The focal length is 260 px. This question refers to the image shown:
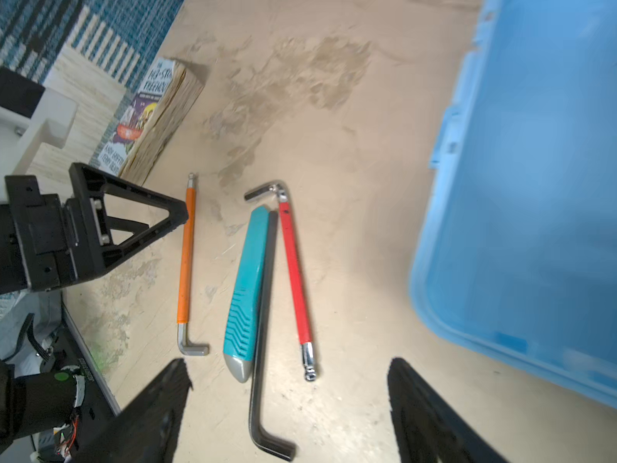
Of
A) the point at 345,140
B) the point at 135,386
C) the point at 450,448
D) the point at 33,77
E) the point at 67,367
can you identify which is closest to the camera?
the point at 450,448

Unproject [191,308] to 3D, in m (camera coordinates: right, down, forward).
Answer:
(-0.137, 0.083, 0.293)

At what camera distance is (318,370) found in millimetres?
224

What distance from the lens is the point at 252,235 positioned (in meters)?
0.270

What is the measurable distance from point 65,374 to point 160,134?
328 mm

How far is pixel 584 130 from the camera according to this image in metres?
0.192

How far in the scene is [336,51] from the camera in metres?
0.296

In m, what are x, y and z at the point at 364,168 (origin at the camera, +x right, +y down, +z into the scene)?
(0.052, -0.055, 0.250)

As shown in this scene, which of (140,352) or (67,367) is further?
(67,367)

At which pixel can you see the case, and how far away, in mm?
(546, 201), 191 mm

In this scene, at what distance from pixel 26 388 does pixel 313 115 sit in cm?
44.3

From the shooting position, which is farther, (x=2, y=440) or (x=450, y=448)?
(x=2, y=440)

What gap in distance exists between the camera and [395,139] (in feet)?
0.803

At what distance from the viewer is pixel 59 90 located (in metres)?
0.426

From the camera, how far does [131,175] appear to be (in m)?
0.366

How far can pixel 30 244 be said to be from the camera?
135 mm

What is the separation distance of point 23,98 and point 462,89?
0.286 meters

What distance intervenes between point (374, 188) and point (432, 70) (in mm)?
114
